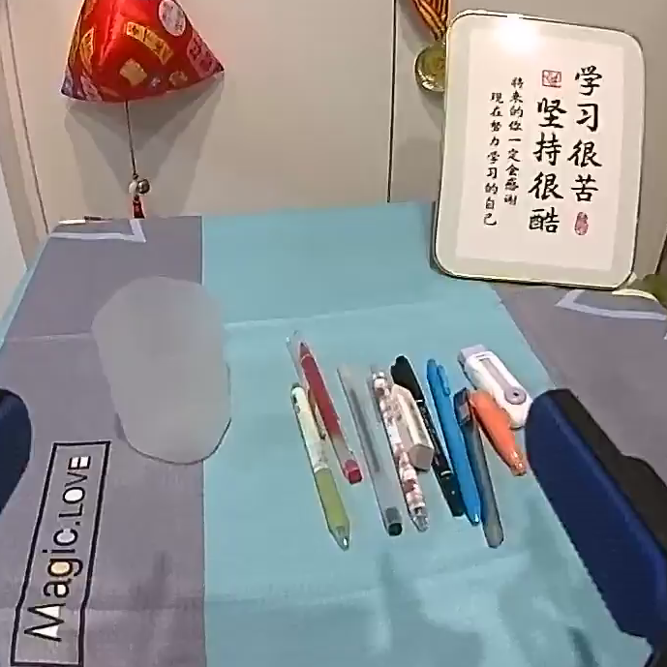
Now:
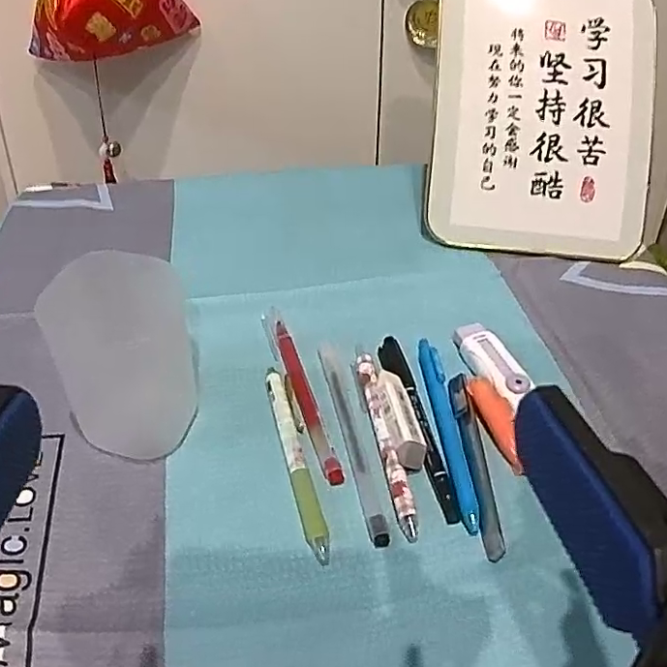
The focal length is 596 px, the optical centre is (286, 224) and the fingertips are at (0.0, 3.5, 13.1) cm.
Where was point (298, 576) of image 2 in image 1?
[321, 560]
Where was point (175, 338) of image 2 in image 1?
[211, 357]
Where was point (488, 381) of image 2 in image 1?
[489, 395]
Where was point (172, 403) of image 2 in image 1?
[208, 413]
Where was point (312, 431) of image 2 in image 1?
[333, 437]
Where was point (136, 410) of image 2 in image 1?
[176, 420]
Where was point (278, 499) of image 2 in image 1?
[303, 495]
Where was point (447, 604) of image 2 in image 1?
[454, 585]
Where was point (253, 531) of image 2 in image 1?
[281, 523]
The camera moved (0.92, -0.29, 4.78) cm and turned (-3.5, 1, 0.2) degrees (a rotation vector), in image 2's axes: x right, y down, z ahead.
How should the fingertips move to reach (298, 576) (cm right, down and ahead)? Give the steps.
Match in image 1: (321, 560)
Lens distortion: large, but it mostly cancels out here
With the camera's turn undone = (321, 560) rotated by (3.5, -1, -0.2) degrees = (311, 513)
Disparity in y = 513 - 576 = -63 px
Pixels from centre = 513 - 224 = 289 px
Depth = (focal length * move down - pixels from centre * move ahead) / disparity = (596 * (-0.29) - 289 * 4.78) / (-63) = (-172.84 - 1381.42) / (-63) = -1554.26 / (-63) = 24.7 cm
Right of the camera ~ 0.6 cm
Down from the camera ~ 16.7 cm
Offset = (right, down, depth) - fingertips = (0.6, 16.7, 24.7) - (0.0, 3.5, 13.1) = (0.6, 13.2, 11.6) cm
Between the fingers? no
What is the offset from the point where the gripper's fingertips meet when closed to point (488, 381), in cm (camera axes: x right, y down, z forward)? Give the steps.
Match in image 1: (489, 395)
Lens distortion: too large to triangulate
Depth ~ 33.4 cm
Right of the camera ~ 12.1 cm
Down from the camera ~ 9.5 cm
Offset = (right, down, depth) - fingertips = (12.1, 9.5, 33.4) - (0.0, 3.5, 13.1) = (12.1, 6.0, 20.3) cm
Between the fingers? no
